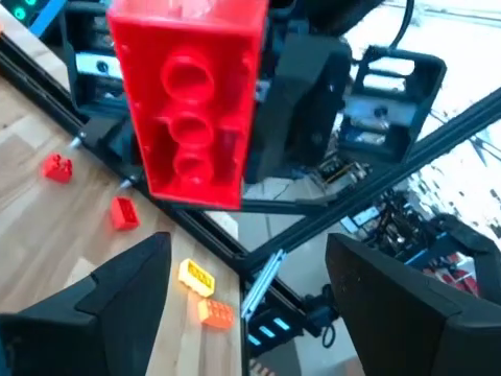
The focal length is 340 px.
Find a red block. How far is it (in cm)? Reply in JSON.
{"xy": [123, 210], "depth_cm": 51.9}
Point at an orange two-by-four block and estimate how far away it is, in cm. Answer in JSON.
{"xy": [216, 314], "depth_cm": 54.2}
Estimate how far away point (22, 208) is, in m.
0.405
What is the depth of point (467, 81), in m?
2.847
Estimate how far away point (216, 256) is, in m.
0.692
